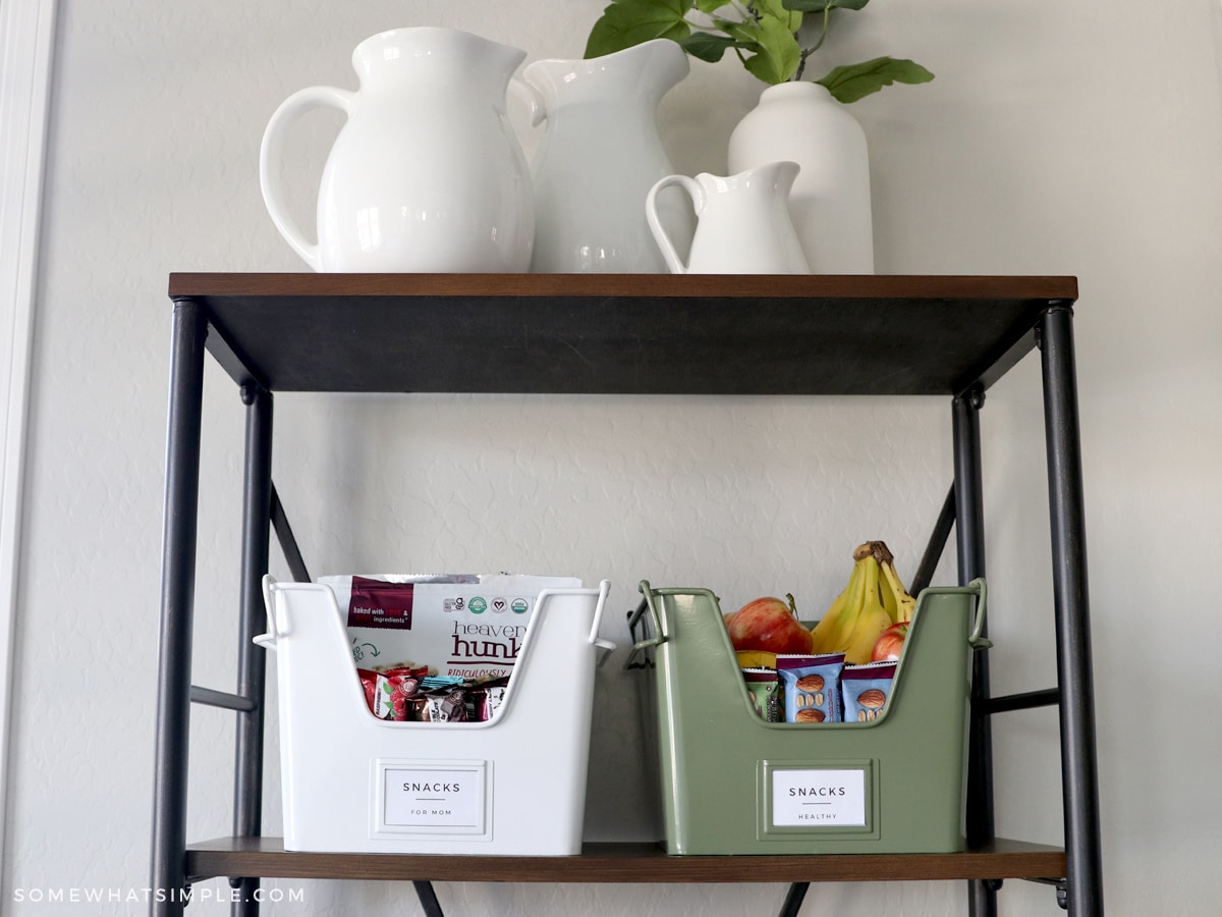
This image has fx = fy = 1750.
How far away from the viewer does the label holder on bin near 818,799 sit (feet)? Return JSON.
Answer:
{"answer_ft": 4.6}
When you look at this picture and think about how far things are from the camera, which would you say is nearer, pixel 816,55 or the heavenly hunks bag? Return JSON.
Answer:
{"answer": "heavenly hunks bag"}
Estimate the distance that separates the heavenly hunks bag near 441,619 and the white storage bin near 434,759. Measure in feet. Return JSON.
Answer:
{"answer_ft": 0.4}
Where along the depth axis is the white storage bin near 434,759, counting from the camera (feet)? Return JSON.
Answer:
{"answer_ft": 4.6}
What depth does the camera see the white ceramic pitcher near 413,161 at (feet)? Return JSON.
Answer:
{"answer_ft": 4.8}
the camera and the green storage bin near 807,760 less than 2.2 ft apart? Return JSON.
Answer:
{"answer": false}
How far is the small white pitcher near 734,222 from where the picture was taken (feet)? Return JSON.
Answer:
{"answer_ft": 5.0}
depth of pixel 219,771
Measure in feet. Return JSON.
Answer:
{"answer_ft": 5.4}
